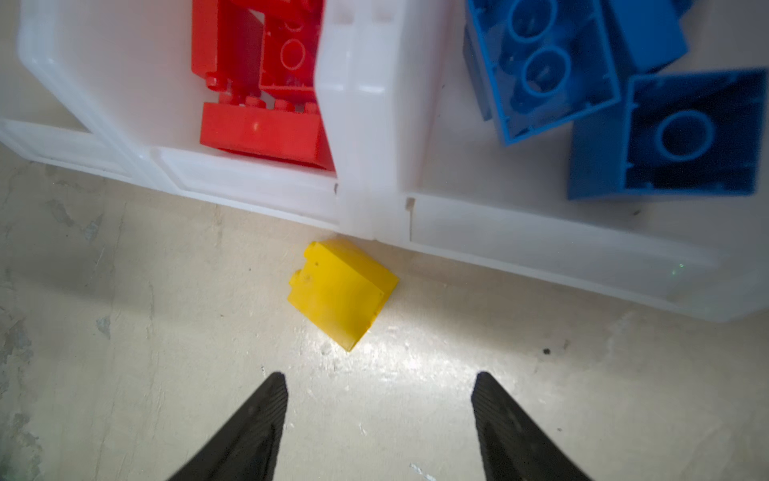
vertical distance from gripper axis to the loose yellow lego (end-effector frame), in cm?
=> up by 1.3cm
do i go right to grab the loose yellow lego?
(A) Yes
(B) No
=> B
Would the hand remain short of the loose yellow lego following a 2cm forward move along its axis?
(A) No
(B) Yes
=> B
